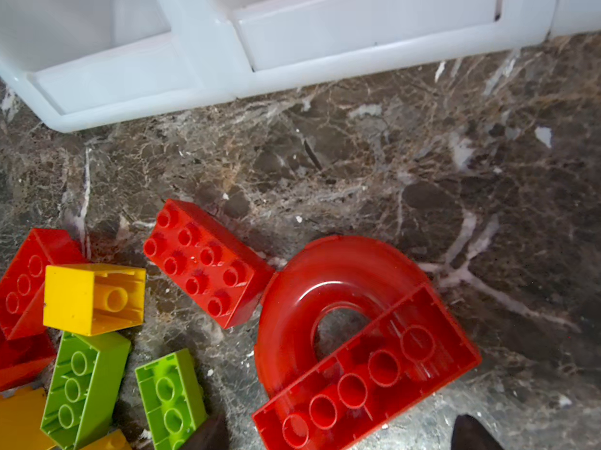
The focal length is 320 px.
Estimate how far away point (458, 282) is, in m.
0.138
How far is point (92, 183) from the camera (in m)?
0.212
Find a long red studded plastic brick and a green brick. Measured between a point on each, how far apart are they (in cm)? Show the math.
Long red studded plastic brick: at (412, 350), depth ≈ 12.1 cm
Green brick: at (92, 356), depth ≈ 18.5 cm
Offset across the image ≈ 17.0 cm
Depth offset = 18.5 - 12.1 = 6.4 cm
Total distance = √(offset across the image² + depth offset²) = √(17.0² + 6.4²) = 18.2 cm
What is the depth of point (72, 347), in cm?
19.2
